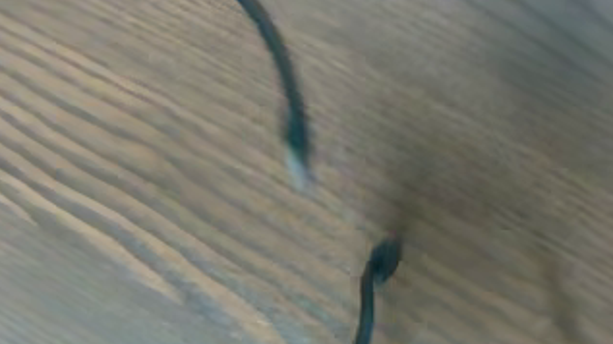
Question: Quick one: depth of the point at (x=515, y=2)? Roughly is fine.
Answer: 32 centimeters.

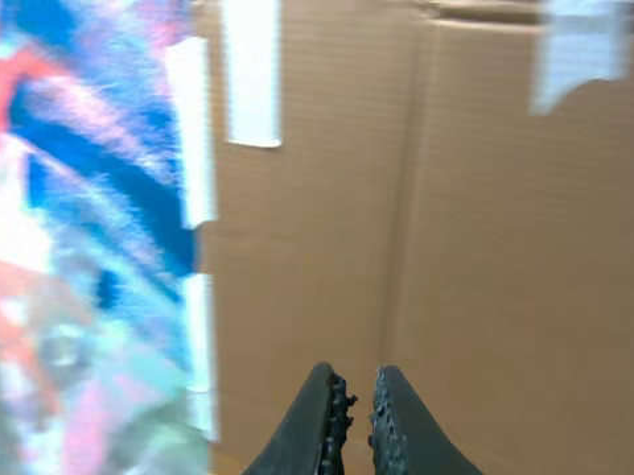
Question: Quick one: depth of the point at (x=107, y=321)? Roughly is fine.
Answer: 57 centimeters.

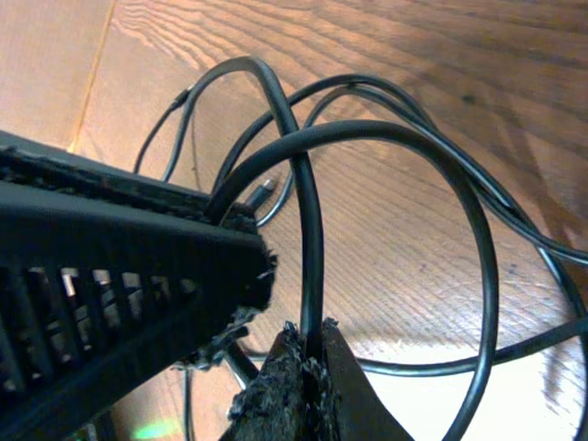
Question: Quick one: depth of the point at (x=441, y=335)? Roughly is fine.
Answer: 17 centimeters.

